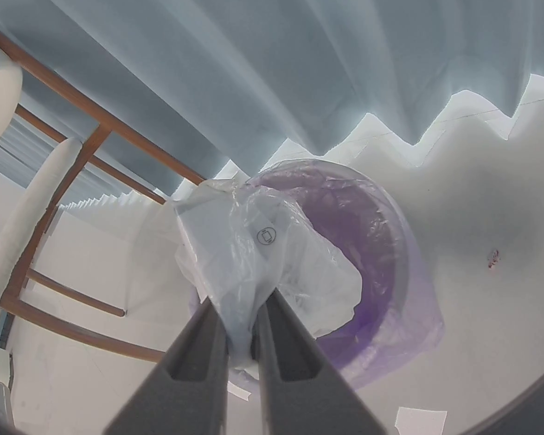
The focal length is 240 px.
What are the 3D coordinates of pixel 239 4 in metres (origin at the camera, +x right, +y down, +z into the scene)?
(-0.043, -0.317, 0.270)

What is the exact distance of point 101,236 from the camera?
1118mm

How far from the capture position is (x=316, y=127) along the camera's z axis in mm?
467

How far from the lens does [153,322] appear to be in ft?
2.034

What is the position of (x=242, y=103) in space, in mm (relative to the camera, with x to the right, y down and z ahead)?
(-63, -250, 484)

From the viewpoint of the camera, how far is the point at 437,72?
13.00 inches

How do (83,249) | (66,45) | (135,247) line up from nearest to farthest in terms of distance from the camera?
(66,45) → (135,247) → (83,249)

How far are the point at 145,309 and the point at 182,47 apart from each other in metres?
0.713

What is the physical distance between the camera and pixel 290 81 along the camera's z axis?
1.270ft

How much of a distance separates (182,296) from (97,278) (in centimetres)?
66.7

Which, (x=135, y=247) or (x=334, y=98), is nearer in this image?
(x=334, y=98)

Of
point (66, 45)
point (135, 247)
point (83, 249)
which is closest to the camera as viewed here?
point (66, 45)

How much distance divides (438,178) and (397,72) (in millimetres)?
213

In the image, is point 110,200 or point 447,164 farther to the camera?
point 110,200

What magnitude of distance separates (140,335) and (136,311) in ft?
0.284

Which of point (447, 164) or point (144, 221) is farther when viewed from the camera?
point (144, 221)

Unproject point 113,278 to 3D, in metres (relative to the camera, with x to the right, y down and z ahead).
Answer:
(-0.628, 0.274, 0.856)

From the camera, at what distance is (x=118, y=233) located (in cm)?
100.2

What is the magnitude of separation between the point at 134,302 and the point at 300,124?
0.737 meters

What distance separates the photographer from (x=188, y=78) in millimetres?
415

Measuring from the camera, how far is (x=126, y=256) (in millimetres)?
867

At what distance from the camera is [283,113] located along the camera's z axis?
0.442 meters

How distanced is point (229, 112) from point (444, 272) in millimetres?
519
